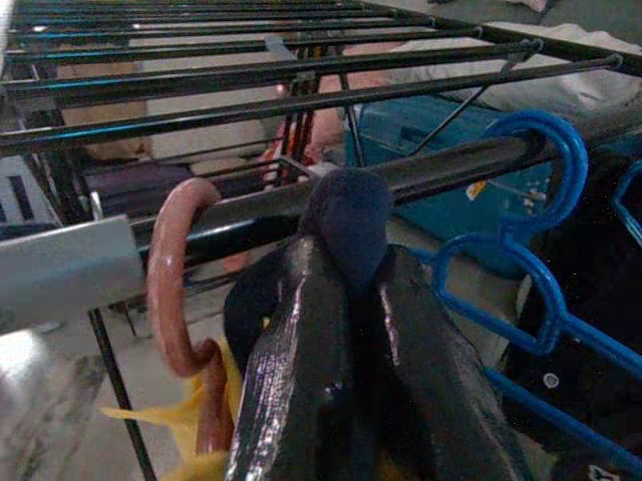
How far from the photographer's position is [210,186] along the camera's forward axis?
0.112 meters

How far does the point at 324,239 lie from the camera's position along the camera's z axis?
3.32 inches

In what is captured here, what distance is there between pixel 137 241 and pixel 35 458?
41.07 inches

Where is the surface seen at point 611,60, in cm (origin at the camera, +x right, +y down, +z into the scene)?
(27.6, -17.3, 39.3)

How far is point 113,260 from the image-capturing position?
9.3 centimetres

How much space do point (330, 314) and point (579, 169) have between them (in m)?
0.156

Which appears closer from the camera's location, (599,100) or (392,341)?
(392,341)

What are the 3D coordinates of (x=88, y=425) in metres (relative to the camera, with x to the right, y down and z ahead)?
(-0.531, 0.418, 0.899)

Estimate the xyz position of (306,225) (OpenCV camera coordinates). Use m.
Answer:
(-0.005, -0.003, 0.093)

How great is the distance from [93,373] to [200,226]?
111.0 cm

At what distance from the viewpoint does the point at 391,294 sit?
0.073 metres

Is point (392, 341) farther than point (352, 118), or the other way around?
point (352, 118)

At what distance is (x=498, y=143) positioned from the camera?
0.166 meters

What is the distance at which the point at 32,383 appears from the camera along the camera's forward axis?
982 mm

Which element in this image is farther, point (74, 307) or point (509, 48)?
point (509, 48)

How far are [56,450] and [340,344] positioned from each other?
3.512 ft

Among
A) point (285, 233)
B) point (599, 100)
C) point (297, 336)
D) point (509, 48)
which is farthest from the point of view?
point (599, 100)

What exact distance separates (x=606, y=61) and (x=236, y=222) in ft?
1.429

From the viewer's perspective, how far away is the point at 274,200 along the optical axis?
4.69 inches

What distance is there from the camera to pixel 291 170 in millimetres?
1055

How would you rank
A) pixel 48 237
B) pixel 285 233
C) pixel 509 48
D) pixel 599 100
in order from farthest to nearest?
pixel 599 100 > pixel 509 48 > pixel 285 233 > pixel 48 237

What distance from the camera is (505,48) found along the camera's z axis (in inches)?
17.39
